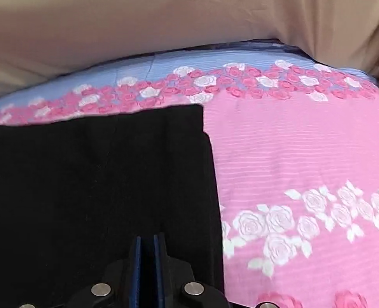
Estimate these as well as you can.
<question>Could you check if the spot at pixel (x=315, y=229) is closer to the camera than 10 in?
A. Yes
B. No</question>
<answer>A</answer>
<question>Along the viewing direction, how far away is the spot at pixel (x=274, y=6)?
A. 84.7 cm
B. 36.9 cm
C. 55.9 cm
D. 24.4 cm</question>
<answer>B</answer>
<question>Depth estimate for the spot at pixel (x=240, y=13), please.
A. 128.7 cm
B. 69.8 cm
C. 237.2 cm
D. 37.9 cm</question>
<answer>D</answer>
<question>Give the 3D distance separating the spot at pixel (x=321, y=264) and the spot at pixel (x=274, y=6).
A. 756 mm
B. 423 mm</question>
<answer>B</answer>
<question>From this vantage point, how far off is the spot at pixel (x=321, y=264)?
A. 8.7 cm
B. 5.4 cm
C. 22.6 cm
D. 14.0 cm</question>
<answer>D</answer>
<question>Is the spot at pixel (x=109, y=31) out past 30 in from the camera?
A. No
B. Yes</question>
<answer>A</answer>
